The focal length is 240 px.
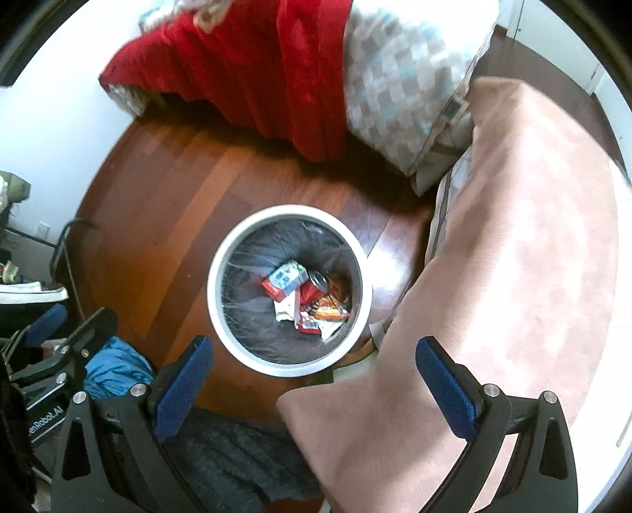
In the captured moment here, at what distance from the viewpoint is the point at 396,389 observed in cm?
17.1

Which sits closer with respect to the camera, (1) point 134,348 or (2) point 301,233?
(2) point 301,233

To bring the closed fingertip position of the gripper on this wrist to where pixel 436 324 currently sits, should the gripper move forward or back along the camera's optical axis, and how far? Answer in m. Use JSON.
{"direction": "forward", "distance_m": 0.044}

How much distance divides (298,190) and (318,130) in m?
0.22

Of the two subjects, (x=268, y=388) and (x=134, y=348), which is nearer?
(x=268, y=388)

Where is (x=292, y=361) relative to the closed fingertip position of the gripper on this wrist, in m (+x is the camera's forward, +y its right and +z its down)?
(0.222, -0.033, 0.104)

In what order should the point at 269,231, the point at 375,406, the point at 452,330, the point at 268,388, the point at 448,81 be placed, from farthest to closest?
1. the point at 268,388
2. the point at 269,231
3. the point at 448,81
4. the point at 375,406
5. the point at 452,330

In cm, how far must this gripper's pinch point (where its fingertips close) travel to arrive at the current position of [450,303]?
11.3

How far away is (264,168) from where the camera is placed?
0.73 metres

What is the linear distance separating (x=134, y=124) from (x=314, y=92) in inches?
53.20

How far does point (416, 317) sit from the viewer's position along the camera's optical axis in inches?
8.55

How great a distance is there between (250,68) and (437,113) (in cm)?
40.3

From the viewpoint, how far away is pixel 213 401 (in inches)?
23.78

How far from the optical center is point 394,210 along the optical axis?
0.62 m

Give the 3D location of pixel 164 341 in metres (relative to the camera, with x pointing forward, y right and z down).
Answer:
(0.671, -0.493, 0.240)

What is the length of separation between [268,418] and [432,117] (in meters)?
0.77

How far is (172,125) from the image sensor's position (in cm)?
90.7

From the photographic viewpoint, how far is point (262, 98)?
48.6cm

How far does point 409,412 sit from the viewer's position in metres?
0.14

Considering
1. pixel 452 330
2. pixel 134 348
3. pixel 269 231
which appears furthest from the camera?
pixel 134 348

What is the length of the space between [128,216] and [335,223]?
0.99 m

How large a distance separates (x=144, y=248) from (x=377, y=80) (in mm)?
911

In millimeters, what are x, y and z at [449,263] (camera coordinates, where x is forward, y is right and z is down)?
(214, 132, -5)

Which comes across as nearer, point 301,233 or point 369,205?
point 301,233

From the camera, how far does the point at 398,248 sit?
0.60m

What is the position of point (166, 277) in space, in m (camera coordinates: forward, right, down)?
(0.717, -0.499, 0.029)

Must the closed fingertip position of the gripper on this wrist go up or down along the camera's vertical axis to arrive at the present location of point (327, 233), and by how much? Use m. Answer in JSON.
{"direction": "up", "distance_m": 0.090}
